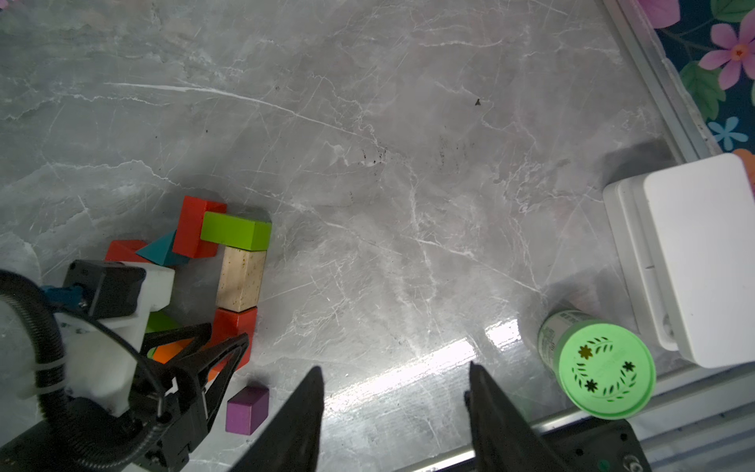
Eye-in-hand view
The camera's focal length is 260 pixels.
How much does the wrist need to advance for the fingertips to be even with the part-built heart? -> roughly 194 millimetres
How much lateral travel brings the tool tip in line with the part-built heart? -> 211 millimetres to the left
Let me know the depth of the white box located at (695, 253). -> roughly 201 millimetres
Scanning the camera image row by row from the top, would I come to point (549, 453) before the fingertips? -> no
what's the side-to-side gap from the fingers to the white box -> 236 millimetres to the right
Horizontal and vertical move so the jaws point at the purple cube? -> 144 millimetres to the left, 187 millimetres down
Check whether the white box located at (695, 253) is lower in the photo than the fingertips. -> no
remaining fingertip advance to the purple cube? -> roughly 104 millimetres
